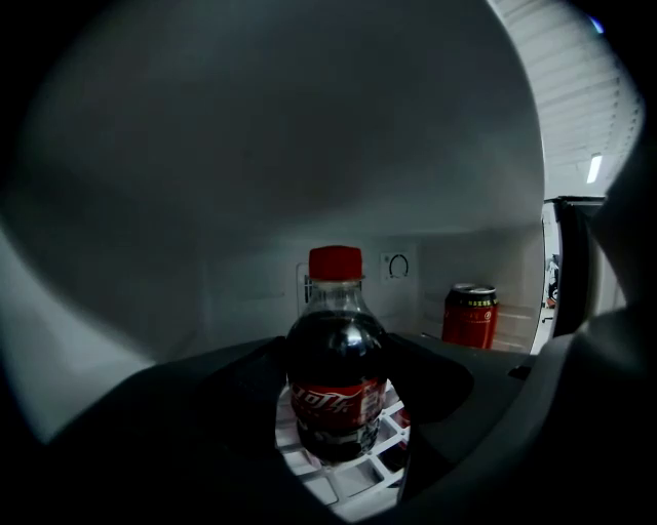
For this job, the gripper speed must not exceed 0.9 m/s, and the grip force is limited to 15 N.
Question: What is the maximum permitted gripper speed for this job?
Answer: The maximum permitted gripper speed is 0.9 m/s.

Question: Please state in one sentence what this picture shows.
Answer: The picture shows a dark gripper positioned around a red-capped bottle of dark soda inside a white, refrigerator-like compartment, with a red can nearby.

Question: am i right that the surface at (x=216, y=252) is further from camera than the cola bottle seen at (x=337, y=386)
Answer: Yes

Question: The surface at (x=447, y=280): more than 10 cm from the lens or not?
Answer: Yes

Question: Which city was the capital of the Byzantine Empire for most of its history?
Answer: Constantinople

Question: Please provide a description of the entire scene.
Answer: A wide-angle view looks into a pale compartment resembling the interior of a refrigerator, where a bottle of dark soda with a red cap and red label stands between the dark jaws of a gripper. A red can stands to the right, and a white grid-like shelf is visible beneath the bottle. Beyond the compartment on the right, part of a room with a bright ceiling light can be seen.

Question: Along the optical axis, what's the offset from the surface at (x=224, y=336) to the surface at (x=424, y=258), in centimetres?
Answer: 10.3 cm farther.

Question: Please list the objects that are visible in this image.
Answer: A soda bottle, a red can, a white grid shelf, a round dial on the back wall, a dark gripper and a ceiling light are visible.

